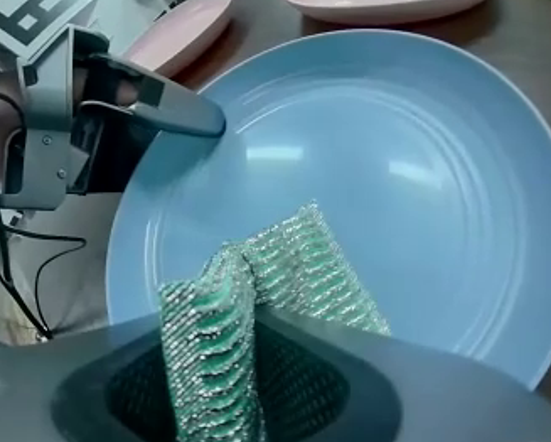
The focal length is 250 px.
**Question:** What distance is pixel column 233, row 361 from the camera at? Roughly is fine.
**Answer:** 77 mm

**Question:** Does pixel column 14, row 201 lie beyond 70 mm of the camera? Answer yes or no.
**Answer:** yes

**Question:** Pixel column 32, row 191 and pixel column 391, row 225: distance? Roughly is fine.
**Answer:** 193 mm

